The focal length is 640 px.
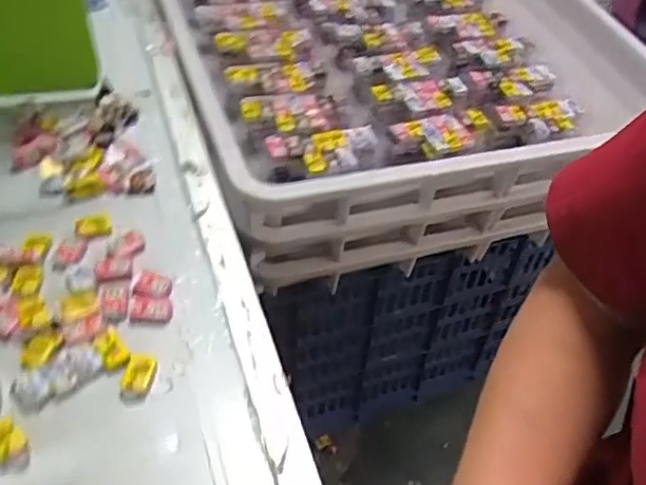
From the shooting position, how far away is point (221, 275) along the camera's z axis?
1.583 ft

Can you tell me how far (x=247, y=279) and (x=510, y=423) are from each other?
8.79 inches

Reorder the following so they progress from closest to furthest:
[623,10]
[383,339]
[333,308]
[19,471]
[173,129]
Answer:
[19,471], [173,129], [333,308], [383,339], [623,10]

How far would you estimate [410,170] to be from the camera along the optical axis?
0.67m

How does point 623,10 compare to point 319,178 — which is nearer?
point 319,178

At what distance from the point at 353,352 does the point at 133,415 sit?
1.947ft

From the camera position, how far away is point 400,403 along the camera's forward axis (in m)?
1.17

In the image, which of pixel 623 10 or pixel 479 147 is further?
pixel 623 10

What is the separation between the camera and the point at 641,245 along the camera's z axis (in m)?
0.28

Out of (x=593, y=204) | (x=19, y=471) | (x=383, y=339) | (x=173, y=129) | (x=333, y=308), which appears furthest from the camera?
(x=383, y=339)

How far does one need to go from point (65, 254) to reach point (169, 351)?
0.13 metres

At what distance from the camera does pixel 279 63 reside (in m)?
0.81

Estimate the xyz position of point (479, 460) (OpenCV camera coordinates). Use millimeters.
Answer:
(82, 114, 327)

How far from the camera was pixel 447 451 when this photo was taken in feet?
3.54

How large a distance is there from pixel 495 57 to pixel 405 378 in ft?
1.88

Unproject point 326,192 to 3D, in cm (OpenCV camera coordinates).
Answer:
(0.4, -5.0, 64.2)

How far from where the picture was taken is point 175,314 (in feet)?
1.48

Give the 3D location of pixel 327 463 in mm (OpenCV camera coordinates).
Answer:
(9, 386, 1106)

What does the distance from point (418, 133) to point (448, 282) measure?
1.016 feet

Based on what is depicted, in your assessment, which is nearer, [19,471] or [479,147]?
[19,471]

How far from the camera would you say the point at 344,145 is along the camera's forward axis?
69.4cm

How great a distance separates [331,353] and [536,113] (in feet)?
1.46

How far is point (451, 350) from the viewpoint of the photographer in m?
1.12
